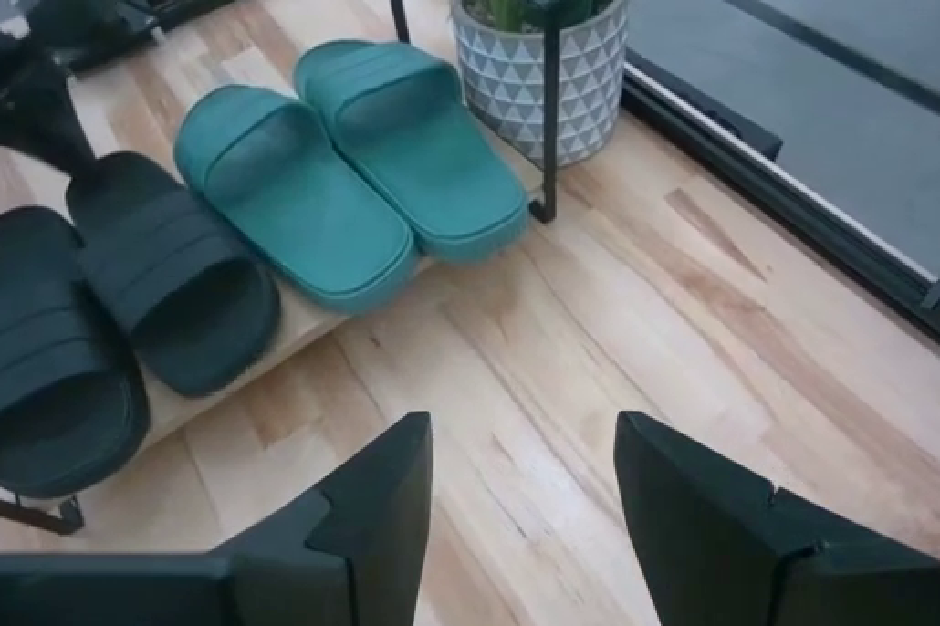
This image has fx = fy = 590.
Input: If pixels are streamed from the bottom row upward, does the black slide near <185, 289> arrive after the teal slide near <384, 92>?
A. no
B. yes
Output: A. no
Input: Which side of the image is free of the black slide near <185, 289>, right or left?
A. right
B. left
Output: A. right
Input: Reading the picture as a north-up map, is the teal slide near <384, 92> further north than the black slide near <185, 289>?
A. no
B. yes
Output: B. yes
